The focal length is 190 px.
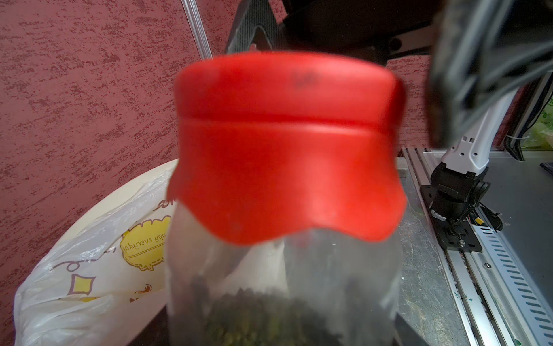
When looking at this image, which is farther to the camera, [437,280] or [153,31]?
[153,31]

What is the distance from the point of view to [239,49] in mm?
104

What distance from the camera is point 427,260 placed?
1.390 feet

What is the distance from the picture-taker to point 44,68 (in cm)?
36.7

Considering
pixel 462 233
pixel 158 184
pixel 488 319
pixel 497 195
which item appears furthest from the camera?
pixel 497 195

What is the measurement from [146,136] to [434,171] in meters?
0.739

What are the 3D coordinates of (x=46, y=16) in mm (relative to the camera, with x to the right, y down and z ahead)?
(-432, -275, 368)

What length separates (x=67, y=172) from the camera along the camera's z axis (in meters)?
0.402

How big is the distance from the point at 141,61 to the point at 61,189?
0.358 metres

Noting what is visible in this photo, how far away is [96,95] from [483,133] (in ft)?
2.583

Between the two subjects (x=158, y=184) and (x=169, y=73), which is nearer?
(x=158, y=184)

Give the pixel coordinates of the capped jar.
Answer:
(284, 284)

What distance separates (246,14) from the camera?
0.341 feet

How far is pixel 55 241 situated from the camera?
15.49 inches

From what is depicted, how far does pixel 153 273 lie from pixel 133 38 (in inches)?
22.40

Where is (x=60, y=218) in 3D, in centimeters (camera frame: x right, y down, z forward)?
(-43.8, 9.0, 39.6)

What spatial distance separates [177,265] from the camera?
6.1 centimetres

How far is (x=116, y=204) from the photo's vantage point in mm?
278
